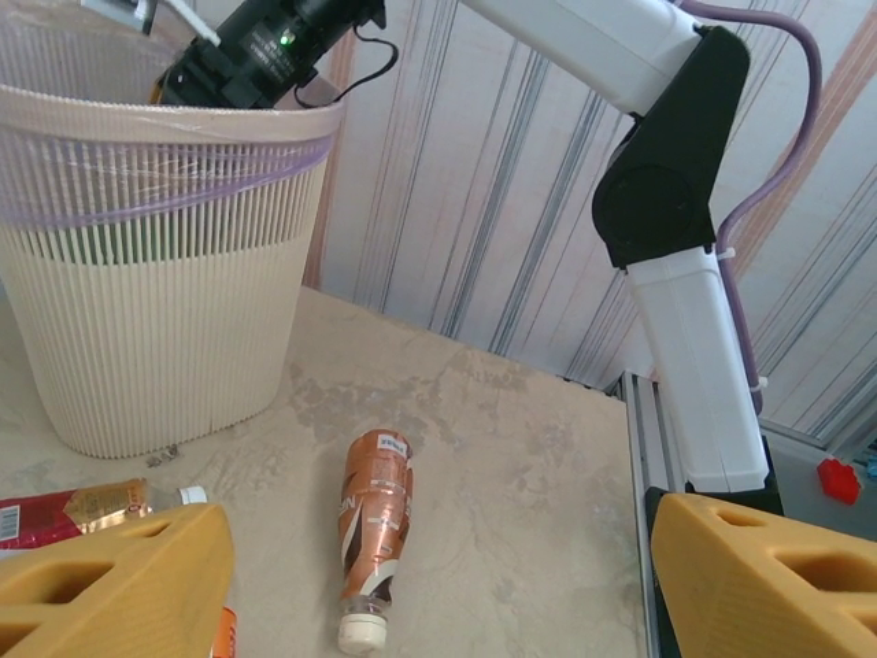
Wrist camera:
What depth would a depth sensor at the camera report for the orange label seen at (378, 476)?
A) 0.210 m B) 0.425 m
B

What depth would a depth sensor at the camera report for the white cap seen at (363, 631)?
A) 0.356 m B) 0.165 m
A

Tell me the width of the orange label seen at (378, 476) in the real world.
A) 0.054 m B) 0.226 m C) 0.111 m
A

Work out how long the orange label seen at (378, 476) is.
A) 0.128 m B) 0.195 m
A

